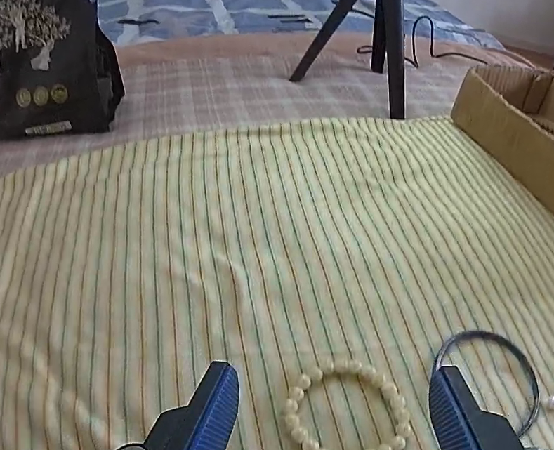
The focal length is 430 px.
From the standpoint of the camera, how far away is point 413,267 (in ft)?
0.876

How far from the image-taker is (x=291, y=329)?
0.231 meters

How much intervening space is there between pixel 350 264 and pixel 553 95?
383 mm

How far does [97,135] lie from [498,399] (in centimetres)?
37.1

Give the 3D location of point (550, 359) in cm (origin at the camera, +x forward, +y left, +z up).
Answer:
(22.0, -16.9, -8.1)

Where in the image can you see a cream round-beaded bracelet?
(349, 416)

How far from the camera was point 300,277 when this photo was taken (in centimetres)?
25.8

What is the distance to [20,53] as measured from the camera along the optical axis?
307 millimetres

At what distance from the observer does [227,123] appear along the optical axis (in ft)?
1.247

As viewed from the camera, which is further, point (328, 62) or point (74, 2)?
point (328, 62)

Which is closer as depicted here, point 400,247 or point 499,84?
point 400,247

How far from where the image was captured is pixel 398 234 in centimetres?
29.1

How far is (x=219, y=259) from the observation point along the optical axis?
10.42 inches

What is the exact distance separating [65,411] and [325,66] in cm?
45.1

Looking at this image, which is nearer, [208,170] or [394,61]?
[208,170]

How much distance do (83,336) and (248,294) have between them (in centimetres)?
9.8

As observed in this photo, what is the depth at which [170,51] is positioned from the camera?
0.501 meters

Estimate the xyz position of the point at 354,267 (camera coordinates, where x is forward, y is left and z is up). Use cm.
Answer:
(26.5, -4.8, -2.6)
